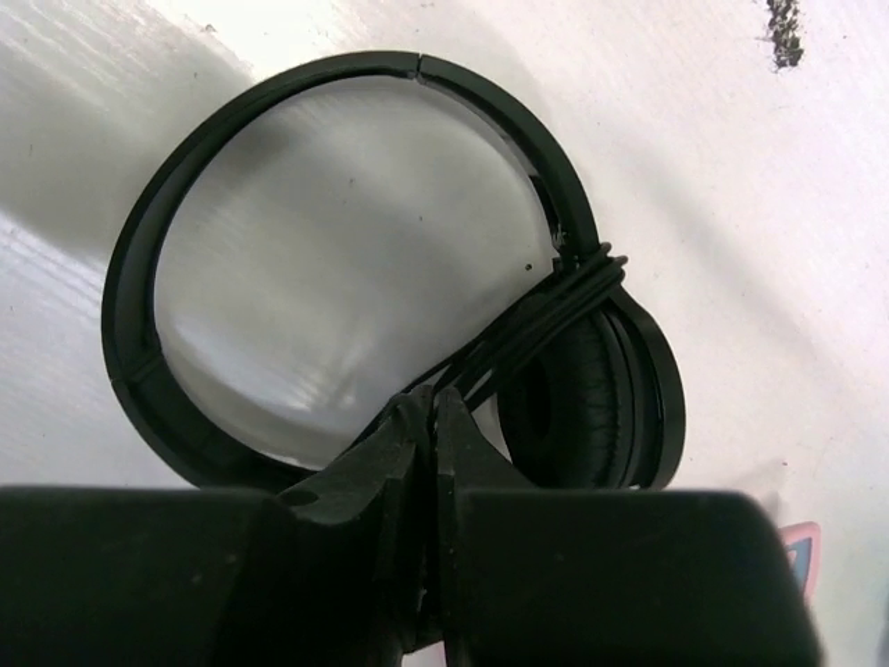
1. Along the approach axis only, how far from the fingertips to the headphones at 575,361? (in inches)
0.7 inches
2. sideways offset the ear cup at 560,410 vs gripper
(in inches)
Right: 1.5 inches
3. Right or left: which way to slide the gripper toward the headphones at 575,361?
Right
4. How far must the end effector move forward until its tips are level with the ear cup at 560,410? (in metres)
0.008 metres
